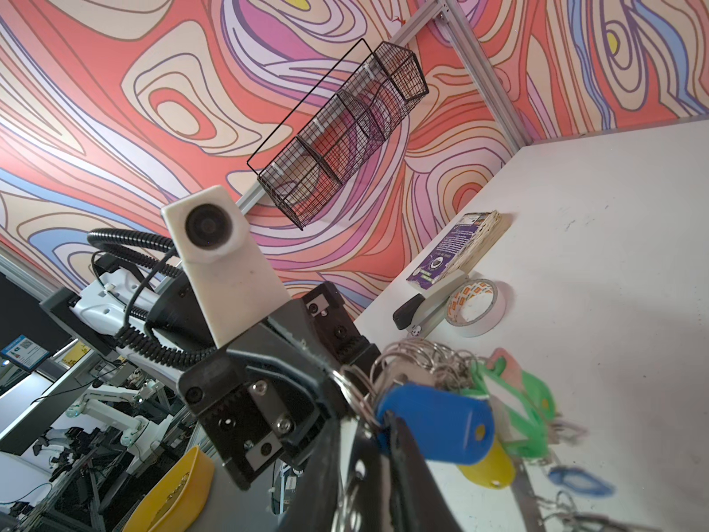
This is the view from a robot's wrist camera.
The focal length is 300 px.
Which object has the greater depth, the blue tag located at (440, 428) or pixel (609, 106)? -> pixel (609, 106)
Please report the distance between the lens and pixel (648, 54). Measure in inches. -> 17.5
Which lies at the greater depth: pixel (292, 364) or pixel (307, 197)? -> pixel (307, 197)
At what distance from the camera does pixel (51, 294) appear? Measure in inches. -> 25.7
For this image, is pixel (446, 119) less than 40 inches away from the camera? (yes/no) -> Yes.
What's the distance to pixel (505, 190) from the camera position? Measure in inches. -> 25.8
